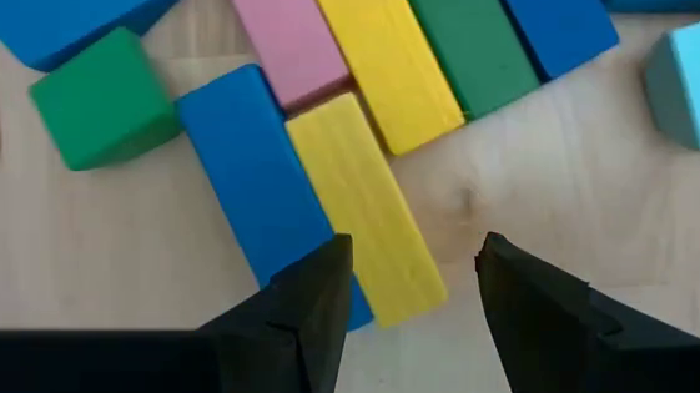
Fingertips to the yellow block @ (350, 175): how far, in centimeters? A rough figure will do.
Around 3 centimeters, I'd say.
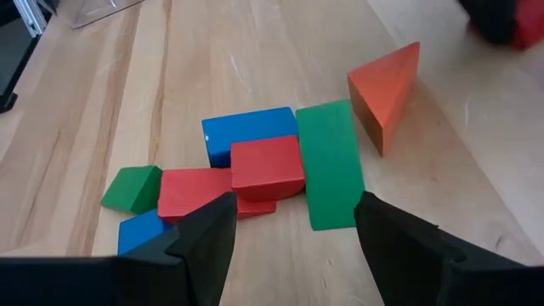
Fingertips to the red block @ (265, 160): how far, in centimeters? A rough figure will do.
Around 5 centimeters, I'd say.
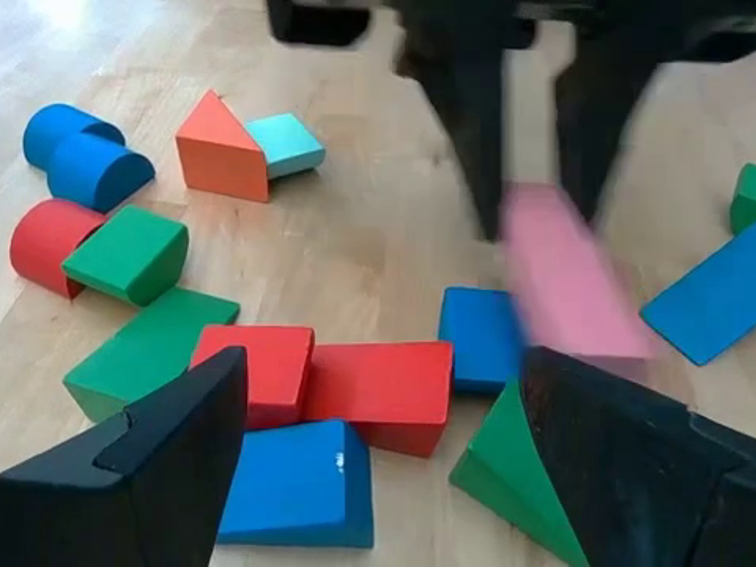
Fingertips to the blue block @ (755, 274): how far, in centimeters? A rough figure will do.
Around 18 centimeters, I'd say.
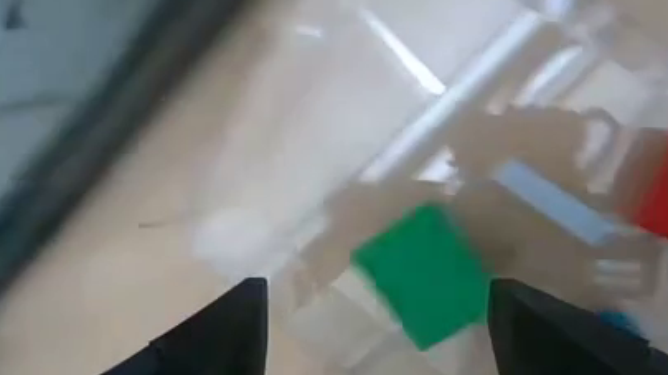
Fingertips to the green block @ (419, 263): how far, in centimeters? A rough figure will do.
Around 5 centimeters, I'd say.
